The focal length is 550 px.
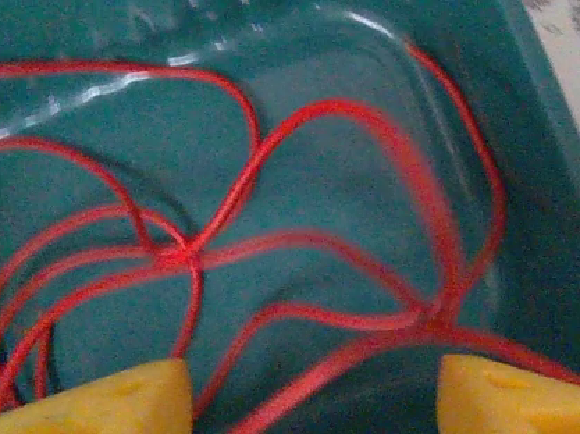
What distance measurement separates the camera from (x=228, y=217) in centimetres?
19.2

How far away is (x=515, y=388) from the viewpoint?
77mm

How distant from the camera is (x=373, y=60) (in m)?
0.19

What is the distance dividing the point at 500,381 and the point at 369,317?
0.10 m

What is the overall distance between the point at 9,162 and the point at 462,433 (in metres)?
0.19

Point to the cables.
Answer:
(182, 253)

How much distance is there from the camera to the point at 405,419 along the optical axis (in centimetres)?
17.1

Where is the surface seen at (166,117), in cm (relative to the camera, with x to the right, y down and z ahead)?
(-4.5, -3.6, 19.8)

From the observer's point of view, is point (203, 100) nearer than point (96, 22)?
No

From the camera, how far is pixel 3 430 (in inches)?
2.81

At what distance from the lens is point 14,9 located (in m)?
0.15

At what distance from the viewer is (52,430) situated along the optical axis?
75 mm

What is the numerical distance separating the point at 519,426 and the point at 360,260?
0.384ft

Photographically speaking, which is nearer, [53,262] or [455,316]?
[455,316]

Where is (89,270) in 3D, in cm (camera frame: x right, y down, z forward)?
(-7.2, 1.9, 19.9)

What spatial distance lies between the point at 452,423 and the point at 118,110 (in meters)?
0.16

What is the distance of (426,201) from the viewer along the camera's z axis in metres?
0.18

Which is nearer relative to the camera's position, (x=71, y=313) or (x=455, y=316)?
(x=455, y=316)
